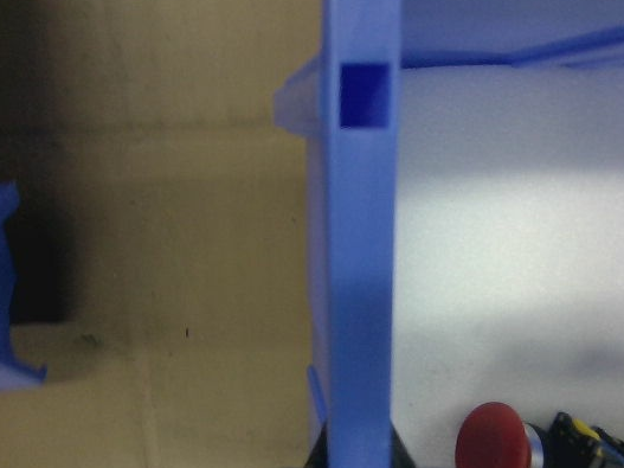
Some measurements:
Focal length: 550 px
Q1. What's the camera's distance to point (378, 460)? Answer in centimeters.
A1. 10.3

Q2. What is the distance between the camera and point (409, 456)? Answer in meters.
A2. 0.128

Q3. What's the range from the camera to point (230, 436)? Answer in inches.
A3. 15.0

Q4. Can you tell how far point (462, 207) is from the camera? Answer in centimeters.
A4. 20.1

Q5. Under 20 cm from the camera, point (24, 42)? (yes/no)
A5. no

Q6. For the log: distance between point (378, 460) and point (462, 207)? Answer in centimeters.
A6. 11.9

